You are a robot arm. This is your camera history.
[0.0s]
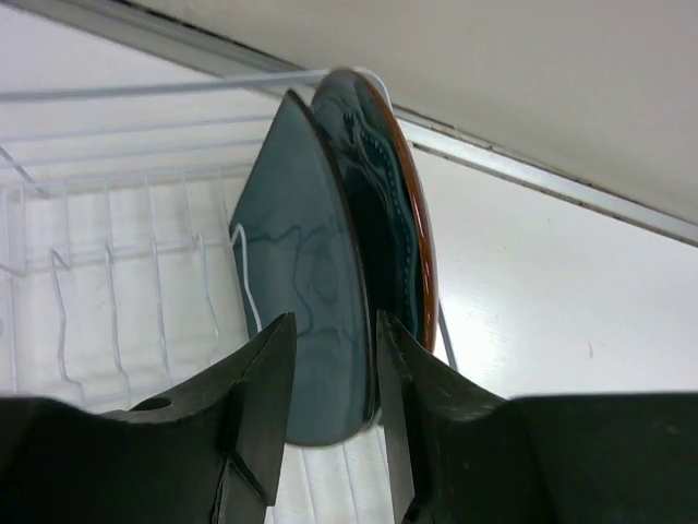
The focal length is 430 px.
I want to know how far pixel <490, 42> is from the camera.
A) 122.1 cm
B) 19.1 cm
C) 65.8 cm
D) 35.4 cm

D) 35.4 cm

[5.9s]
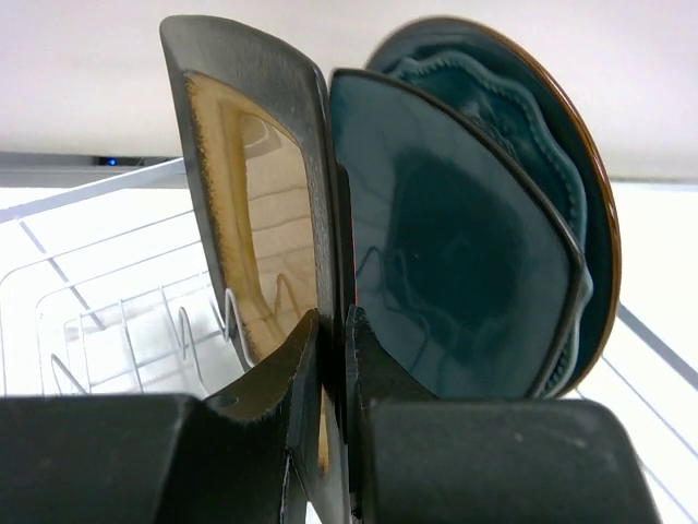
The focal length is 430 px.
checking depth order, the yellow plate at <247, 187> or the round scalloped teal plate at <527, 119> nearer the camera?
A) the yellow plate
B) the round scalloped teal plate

B) the round scalloped teal plate

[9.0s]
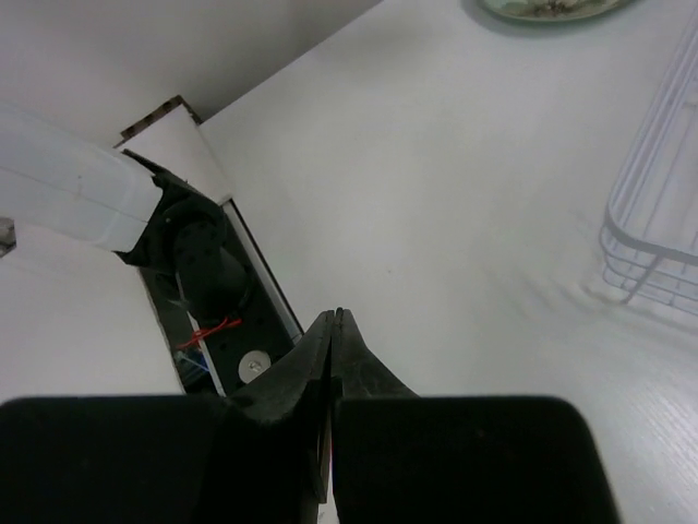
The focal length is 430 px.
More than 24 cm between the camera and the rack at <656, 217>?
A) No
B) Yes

B) Yes

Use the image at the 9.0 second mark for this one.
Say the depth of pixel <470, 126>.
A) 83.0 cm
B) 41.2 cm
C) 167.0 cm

B) 41.2 cm

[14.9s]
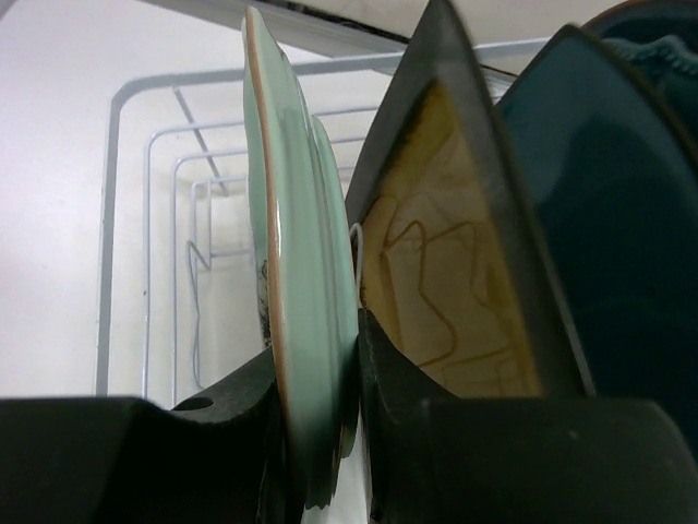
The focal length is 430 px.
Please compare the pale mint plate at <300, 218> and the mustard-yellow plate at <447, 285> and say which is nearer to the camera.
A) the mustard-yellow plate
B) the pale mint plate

B) the pale mint plate

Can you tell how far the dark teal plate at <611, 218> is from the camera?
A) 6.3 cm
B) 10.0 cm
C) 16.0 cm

C) 16.0 cm

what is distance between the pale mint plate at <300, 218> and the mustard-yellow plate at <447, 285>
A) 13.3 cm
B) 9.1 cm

B) 9.1 cm

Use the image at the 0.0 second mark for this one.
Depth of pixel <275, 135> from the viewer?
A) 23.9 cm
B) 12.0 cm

A) 23.9 cm

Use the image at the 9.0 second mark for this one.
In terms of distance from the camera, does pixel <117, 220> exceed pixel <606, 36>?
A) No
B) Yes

A) No

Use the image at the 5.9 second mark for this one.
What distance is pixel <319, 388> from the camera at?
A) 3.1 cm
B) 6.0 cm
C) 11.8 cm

C) 11.8 cm

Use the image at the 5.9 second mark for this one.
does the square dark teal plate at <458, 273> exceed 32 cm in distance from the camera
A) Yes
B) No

B) No

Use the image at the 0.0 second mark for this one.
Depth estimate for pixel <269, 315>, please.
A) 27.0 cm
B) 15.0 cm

A) 27.0 cm

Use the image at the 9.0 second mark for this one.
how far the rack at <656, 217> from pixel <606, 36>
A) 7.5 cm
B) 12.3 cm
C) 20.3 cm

C) 20.3 cm

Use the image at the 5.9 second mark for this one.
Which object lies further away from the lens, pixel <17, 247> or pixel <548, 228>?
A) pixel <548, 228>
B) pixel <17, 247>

B) pixel <17, 247>

